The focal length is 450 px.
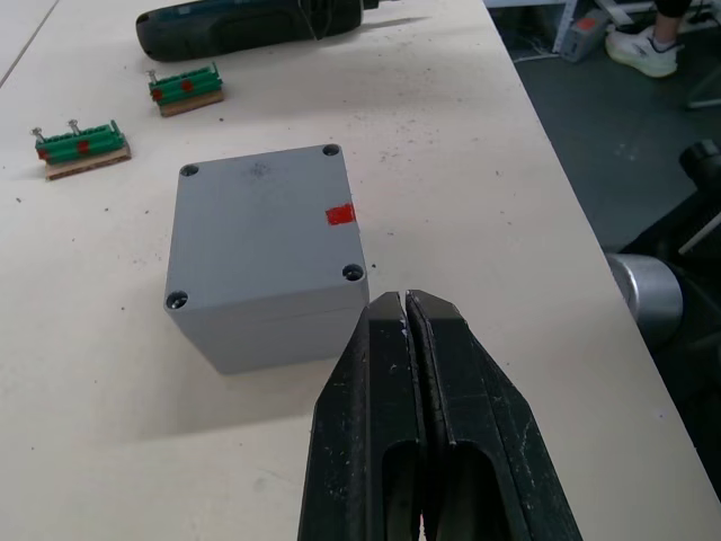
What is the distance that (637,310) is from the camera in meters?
0.322

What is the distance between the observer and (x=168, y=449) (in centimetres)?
17.4

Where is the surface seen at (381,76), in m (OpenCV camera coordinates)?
(0.014, -0.139, 0.319)

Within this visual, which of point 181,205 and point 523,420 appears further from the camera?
point 181,205

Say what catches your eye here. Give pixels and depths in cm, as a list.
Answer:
- lid (261, 220): 17.2 cm

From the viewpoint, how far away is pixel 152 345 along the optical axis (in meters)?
0.201

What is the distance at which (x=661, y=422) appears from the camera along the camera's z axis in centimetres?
17.3

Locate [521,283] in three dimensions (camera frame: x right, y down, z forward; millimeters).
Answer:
(76, 7, 213)

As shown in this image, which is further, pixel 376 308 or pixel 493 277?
pixel 493 277

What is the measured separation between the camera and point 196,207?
0.177 meters

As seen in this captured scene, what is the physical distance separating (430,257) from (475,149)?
89mm

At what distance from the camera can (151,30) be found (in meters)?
0.324

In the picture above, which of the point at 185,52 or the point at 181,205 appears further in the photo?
the point at 185,52

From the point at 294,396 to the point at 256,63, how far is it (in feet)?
0.854

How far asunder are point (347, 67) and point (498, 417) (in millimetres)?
315

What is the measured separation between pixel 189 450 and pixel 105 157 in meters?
0.196

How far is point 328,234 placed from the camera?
166 millimetres

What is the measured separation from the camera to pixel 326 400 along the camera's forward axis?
6.7cm
